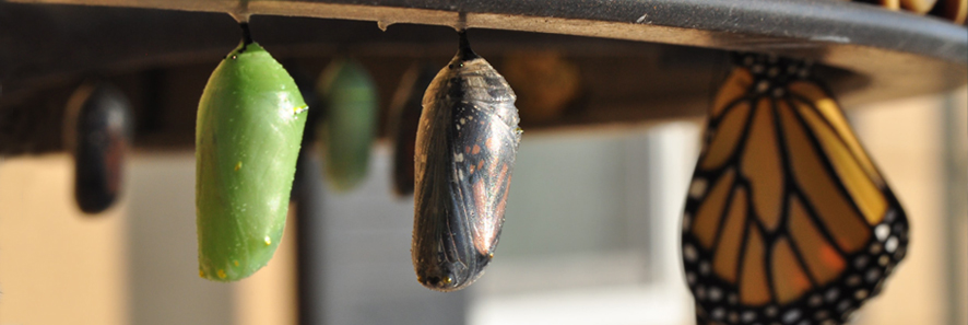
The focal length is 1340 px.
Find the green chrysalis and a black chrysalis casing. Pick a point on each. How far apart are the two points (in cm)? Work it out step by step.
Green chrysalis: at (246, 162), depth ≈ 15.3 cm
Black chrysalis casing: at (462, 171), depth ≈ 15.2 cm
Gap in the image plane ≈ 2.5 cm
Depth gap = 15.3 − 15.2 = 0.1 cm
Distance = √(gap in the image plane² + depth gap²) = √(2.5² + 0.1²) = 2.5 cm
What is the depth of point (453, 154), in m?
0.152
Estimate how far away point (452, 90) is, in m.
0.152
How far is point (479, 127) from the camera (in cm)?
15.2
